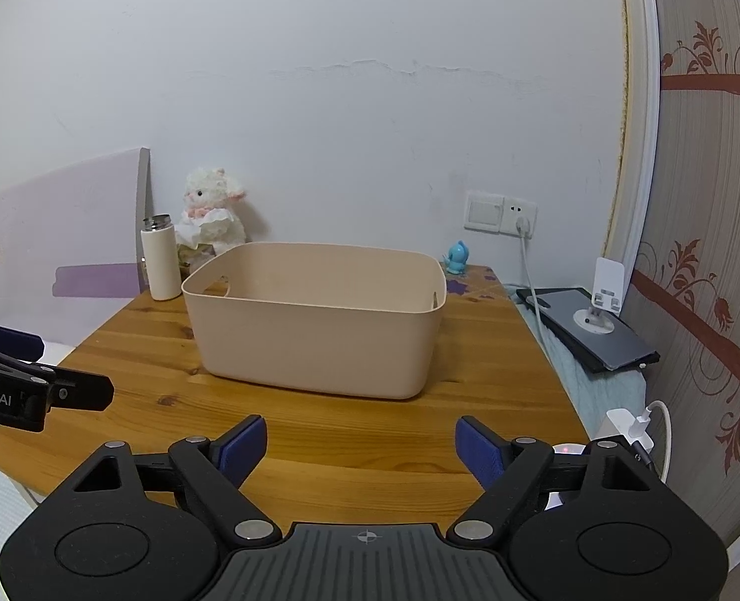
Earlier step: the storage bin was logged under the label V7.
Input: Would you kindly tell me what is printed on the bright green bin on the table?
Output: The bin is actually beige, with no visible print.
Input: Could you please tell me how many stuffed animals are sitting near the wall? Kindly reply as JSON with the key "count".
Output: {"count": 1}
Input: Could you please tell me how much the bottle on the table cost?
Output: Sorry, the photo can't show its price.
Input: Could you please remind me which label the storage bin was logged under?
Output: It was logged under V7.
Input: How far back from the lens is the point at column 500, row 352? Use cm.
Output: 51.4
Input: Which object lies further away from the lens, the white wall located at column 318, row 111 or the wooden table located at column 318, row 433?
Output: white wall
